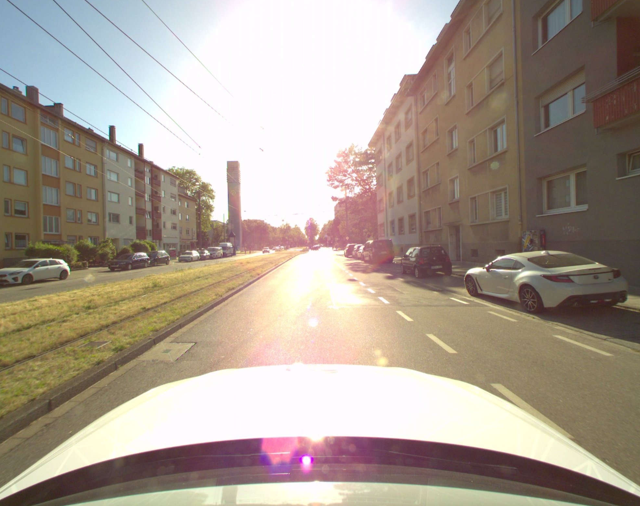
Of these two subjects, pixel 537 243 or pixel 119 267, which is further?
pixel 119 267

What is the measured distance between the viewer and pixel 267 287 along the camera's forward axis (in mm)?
12110

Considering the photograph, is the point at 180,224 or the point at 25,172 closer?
the point at 25,172

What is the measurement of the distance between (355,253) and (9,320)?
3205 centimetres

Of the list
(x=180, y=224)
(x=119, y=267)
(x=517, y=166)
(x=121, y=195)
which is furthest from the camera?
(x=180, y=224)

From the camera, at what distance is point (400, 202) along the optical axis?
3161 cm

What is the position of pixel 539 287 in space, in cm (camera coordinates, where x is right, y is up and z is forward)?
(472, -72, 703)

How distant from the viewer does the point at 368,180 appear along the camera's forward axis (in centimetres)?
5788

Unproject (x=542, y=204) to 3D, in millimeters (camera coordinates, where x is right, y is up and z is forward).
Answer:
(8685, 1885, 12709)

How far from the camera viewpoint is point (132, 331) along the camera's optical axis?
5324 millimetres

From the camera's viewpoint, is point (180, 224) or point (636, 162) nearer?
point (636, 162)

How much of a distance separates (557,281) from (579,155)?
657cm

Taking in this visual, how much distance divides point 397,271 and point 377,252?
694cm

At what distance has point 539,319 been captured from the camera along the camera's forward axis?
22.5 ft

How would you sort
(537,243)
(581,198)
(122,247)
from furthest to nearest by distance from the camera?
(122,247), (537,243), (581,198)

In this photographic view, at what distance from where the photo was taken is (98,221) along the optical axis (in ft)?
122

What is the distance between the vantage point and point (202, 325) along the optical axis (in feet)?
20.7

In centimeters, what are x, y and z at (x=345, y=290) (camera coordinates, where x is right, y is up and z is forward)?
(88, -132, 1132)

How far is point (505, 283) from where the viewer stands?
8.17 m

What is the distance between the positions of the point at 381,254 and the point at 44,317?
71.4 ft

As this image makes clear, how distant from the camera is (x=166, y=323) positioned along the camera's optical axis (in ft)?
19.8

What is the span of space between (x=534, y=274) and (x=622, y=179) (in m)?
5.09

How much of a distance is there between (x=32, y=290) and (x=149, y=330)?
1431cm
